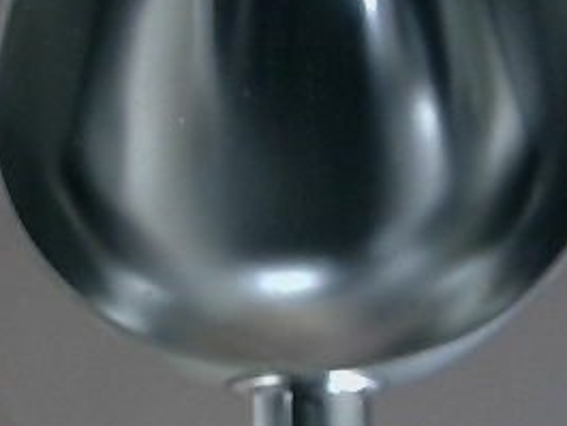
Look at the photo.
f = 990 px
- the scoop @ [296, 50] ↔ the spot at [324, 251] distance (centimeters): 3
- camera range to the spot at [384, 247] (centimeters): 13
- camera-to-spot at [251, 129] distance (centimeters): 13
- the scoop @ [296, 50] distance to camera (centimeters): 14
